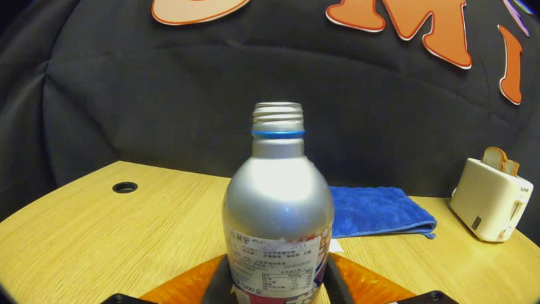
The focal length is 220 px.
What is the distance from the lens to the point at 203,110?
0.328 metres

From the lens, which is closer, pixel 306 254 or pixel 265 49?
pixel 306 254

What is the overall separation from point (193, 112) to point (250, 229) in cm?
29.6

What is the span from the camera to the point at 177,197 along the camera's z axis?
289 mm

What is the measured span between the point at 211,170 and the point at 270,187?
0.305 metres

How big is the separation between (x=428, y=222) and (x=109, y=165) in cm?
59.2

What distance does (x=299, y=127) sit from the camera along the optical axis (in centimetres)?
9.3

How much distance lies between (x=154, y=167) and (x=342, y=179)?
0.357 m

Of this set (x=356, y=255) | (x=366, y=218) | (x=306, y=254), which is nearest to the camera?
(x=306, y=254)

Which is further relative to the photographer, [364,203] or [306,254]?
[364,203]

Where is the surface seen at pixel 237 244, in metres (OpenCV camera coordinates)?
(-0.015, 0.048, 0.088)

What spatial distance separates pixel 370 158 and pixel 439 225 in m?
0.195

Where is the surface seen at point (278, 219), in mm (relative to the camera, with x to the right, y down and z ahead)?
(3, 30, 79)

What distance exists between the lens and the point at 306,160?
0.097m

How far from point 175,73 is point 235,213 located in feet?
1.030

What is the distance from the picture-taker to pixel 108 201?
0.238 m

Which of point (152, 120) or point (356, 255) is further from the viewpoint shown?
point (152, 120)

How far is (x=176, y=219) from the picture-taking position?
238 millimetres

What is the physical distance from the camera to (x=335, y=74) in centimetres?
29.1

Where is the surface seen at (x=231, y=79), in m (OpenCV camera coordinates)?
(-0.060, -0.127, 0.305)

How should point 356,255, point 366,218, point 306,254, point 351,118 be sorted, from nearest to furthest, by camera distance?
point 306,254, point 356,255, point 366,218, point 351,118

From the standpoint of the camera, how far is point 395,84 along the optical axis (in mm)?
287

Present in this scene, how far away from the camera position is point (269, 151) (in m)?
0.092
